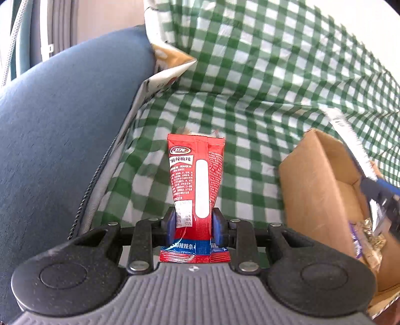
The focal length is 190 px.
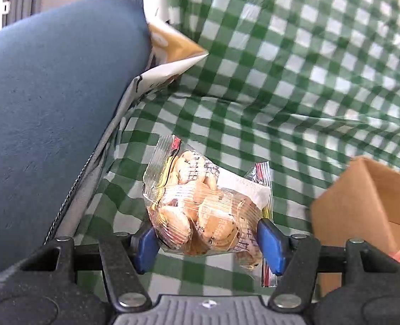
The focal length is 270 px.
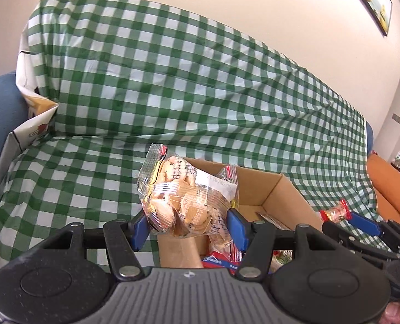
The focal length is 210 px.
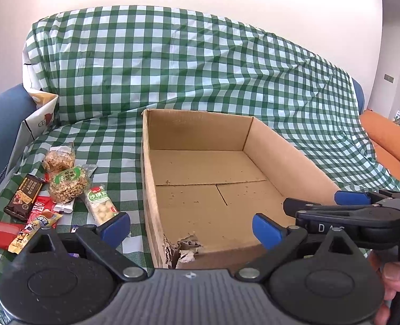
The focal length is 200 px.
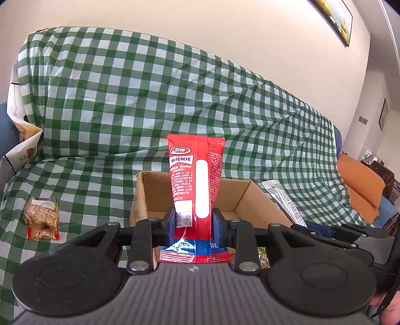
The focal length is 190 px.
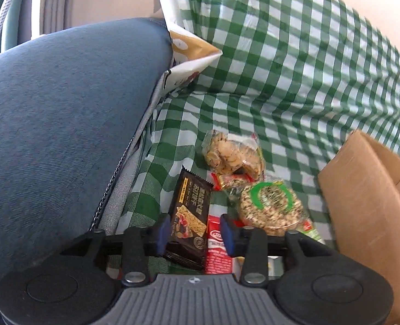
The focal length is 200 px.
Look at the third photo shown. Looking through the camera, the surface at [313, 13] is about 67 centimetres away.
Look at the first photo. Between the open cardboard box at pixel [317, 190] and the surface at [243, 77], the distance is 35 centimetres.
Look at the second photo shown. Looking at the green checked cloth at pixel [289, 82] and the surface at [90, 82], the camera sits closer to the surface at [90, 82].
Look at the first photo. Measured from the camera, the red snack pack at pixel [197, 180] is 16 centimetres away.
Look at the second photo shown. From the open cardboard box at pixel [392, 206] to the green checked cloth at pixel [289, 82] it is 32 centimetres.
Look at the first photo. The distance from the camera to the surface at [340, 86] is 43 centimetres.
